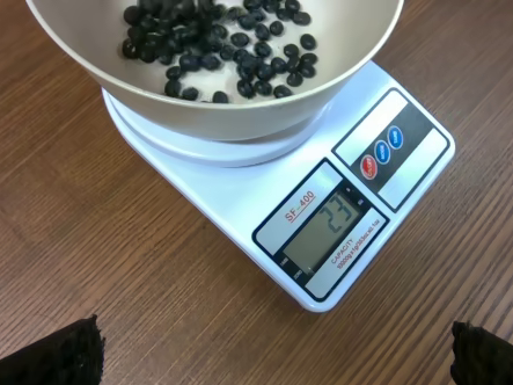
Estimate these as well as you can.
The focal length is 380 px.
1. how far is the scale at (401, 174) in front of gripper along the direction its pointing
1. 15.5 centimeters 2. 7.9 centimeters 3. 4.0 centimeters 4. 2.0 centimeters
1
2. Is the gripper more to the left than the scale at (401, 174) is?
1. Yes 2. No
1
